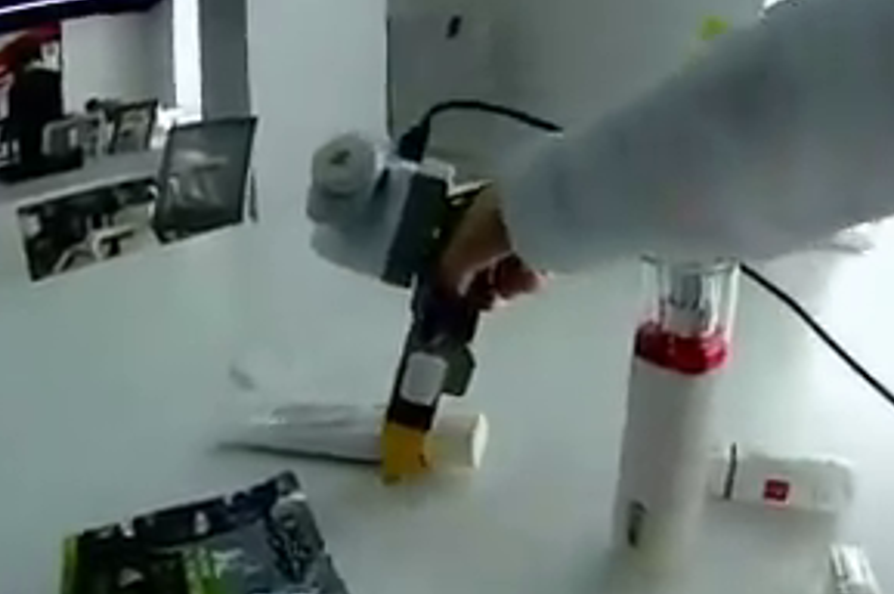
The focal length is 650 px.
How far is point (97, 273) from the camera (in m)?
0.848
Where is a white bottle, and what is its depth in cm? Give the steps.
Pixel: (682, 335)
Opposite edges: (629, 406), (712, 417)
Size in pixels = √((712 - 629)² + (417 - 406)²) = 84 px
Physical size ≈ 3.9 cm
Distance from the camera = focal length · physical size / size in pixels = 650 · 3.9 / 84 = 30.2 cm
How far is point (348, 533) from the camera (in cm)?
35.6
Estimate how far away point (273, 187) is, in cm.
276.1
